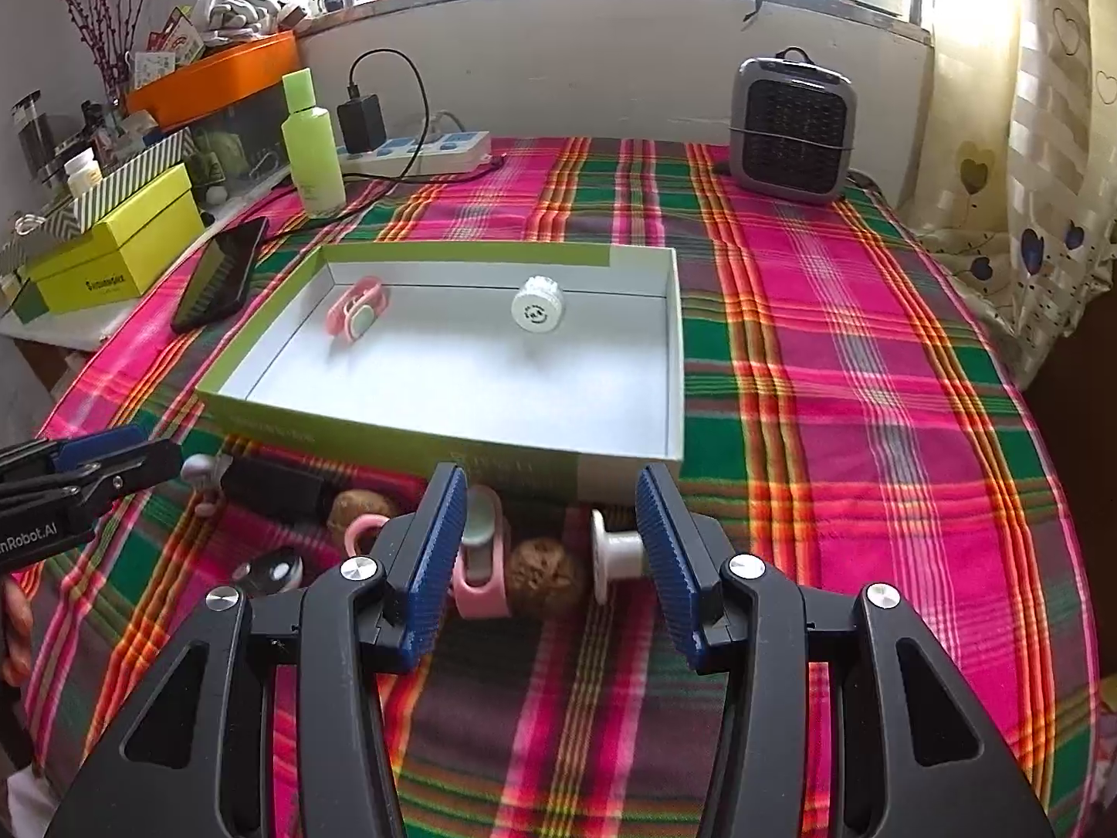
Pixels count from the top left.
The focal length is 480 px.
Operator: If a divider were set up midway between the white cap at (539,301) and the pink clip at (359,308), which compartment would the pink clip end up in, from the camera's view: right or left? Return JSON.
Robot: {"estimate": "left"}
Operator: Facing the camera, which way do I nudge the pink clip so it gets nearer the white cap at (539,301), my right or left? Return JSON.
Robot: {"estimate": "left"}
